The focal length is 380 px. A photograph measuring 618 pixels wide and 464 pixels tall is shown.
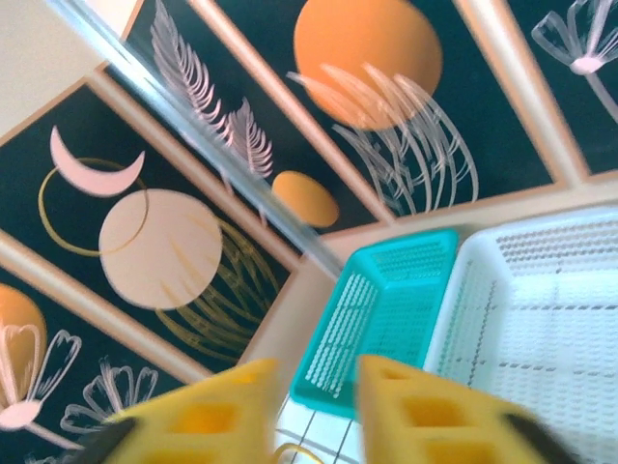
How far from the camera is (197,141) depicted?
2.823 ft

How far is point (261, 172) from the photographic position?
90.3 cm

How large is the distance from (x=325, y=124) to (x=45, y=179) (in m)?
0.514

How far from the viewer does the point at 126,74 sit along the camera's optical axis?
0.785 m

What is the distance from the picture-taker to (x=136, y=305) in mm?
747

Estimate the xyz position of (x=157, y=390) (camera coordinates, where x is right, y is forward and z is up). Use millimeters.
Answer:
(-298, 748, -304)

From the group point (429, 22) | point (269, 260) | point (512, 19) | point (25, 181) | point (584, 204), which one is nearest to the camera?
point (512, 19)

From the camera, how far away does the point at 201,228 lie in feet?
2.794

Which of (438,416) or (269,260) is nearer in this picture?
(438,416)

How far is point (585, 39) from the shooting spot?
42.0cm

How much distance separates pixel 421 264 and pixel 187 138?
0.577 metres

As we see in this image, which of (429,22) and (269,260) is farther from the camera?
(269,260)

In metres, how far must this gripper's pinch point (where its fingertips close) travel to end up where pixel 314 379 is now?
0.656

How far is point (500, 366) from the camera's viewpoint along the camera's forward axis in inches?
21.76

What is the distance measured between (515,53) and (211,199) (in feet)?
2.118

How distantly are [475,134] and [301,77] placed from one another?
29.3cm

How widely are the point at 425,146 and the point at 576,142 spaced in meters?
0.209

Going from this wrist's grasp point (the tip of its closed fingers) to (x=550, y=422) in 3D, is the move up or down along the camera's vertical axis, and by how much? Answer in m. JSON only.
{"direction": "down", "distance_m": 0.195}

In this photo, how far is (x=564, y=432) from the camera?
0.450 meters

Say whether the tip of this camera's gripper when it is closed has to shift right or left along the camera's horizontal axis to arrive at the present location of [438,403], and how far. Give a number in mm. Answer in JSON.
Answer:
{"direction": "right", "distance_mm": 22}

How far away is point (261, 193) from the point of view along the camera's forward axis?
93.7 centimetres

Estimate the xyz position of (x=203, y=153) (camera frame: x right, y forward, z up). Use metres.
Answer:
(-0.242, 0.874, 0.190)

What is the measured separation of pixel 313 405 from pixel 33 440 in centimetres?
46.3

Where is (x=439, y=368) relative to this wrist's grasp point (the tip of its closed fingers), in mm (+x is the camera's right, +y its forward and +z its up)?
(181, 438, -151)

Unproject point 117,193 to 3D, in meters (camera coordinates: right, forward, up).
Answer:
(-0.380, 0.752, 0.084)

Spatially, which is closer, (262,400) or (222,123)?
(262,400)

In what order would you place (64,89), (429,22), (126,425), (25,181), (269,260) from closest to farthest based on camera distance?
1. (126,425)
2. (429,22)
3. (25,181)
4. (64,89)
5. (269,260)
